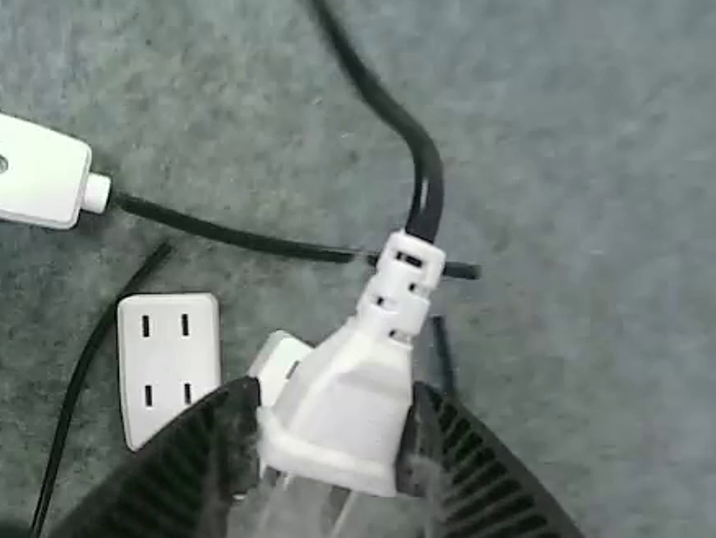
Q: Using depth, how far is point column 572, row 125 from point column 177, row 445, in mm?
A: Roughly 244 mm
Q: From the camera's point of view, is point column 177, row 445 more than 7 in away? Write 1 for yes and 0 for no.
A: 0
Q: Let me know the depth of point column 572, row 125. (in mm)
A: Roughly 304 mm
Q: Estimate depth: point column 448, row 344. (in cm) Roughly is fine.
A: Roughly 28 cm
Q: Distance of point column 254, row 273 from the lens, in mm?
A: Roughly 260 mm
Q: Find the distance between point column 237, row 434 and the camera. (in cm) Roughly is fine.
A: Roughly 12 cm
